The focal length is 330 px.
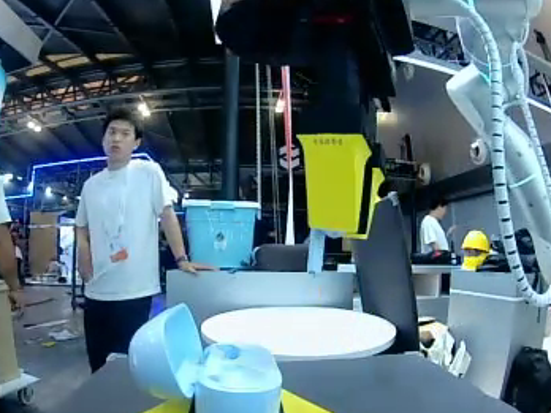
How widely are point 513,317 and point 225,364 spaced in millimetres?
1996

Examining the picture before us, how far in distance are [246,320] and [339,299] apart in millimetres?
544

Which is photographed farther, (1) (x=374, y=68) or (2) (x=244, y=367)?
(1) (x=374, y=68)

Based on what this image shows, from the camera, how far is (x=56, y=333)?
9.169 ft

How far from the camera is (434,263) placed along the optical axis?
265.1 cm

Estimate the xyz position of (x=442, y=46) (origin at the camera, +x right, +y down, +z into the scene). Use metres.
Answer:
(1.987, -1.958, 3.268)

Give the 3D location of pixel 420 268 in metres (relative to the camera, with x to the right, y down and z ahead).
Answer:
(1.166, 0.446, 2.457)

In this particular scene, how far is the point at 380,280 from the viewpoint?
1.192 meters

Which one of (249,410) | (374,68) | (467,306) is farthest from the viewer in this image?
(467,306)

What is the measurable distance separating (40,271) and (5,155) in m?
2.723

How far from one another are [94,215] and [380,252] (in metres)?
1.199

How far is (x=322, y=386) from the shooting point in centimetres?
49.5

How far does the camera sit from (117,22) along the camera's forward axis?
3478mm

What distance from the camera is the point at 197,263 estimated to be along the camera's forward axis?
1.422m

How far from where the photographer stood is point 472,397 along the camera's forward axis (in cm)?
40.1

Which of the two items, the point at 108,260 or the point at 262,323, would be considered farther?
the point at 108,260

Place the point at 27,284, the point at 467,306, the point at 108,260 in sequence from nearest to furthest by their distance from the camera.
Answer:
the point at 108,260 → the point at 467,306 → the point at 27,284

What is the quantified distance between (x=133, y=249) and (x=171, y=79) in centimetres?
448.3

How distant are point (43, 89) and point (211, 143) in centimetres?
328.9

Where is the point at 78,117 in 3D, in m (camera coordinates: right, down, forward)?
(-3.634, -1.856, 5.415)

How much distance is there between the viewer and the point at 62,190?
18.040ft

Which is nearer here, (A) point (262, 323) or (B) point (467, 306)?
(A) point (262, 323)

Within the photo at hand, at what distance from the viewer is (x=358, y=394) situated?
0.454 metres
